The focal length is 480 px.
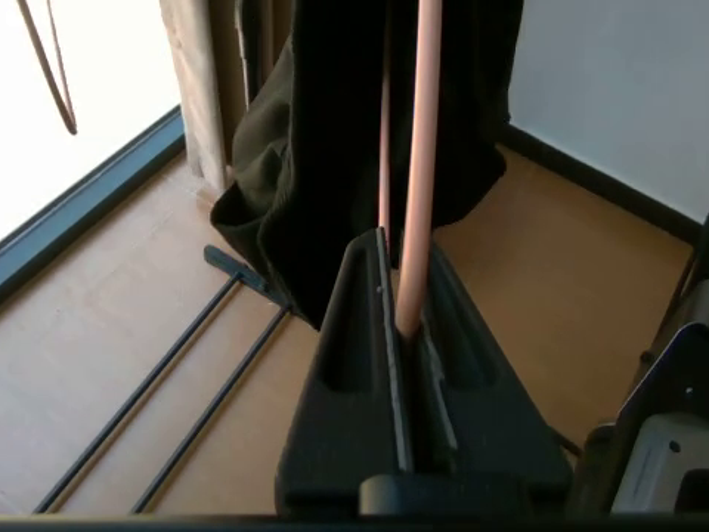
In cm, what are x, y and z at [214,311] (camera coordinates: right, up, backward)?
(-36.1, -11.5, -123.1)

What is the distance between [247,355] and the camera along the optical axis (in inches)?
46.25

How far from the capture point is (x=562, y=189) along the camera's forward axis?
158.6 cm

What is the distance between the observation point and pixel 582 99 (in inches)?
54.97

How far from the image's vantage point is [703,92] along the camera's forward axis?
1206 millimetres

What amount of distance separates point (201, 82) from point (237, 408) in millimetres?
765

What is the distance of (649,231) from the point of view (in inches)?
60.69

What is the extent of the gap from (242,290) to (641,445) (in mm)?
1054

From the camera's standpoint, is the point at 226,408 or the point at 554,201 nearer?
the point at 226,408

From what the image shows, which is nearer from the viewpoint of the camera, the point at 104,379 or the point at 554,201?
the point at 104,379

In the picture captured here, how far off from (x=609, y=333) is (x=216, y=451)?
3.564 feet

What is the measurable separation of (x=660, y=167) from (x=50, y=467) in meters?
1.759

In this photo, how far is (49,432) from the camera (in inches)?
41.17

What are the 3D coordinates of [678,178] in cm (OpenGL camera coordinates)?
(95.4, 25.9, -139.6)

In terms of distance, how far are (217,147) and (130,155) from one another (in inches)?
12.47

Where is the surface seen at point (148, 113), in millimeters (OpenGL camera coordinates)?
(-614, 454, -1417)

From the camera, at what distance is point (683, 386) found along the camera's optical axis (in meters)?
0.389

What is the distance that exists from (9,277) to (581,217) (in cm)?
163.0

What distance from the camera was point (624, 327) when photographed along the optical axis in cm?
135.5

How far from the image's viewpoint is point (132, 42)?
1.249 metres
